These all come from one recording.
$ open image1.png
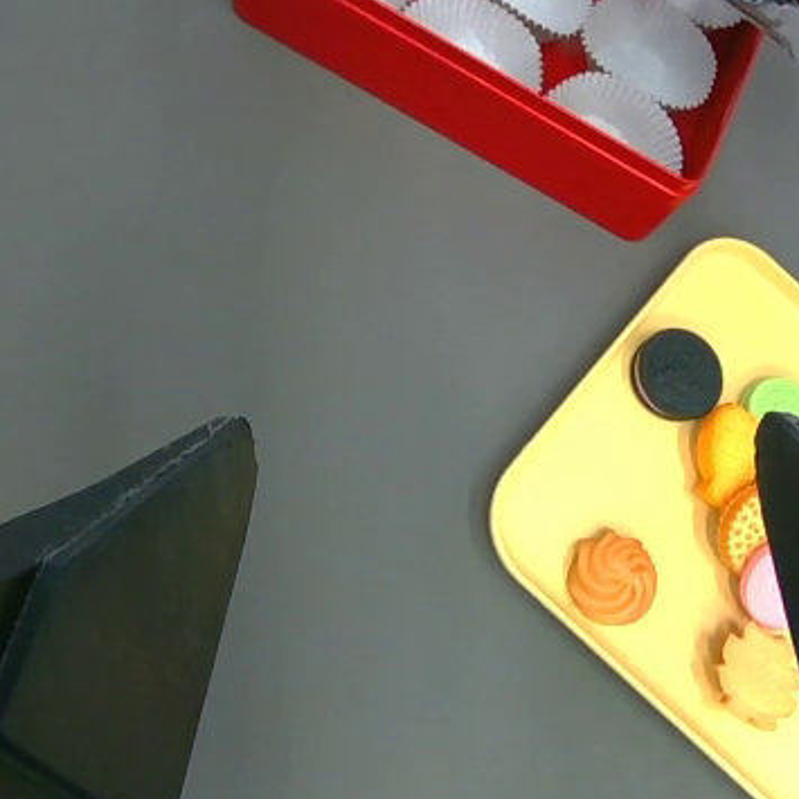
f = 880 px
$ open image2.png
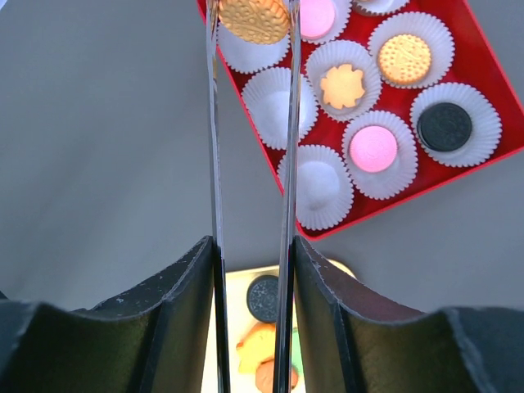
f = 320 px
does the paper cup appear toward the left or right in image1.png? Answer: Right.
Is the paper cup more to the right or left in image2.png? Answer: Right.
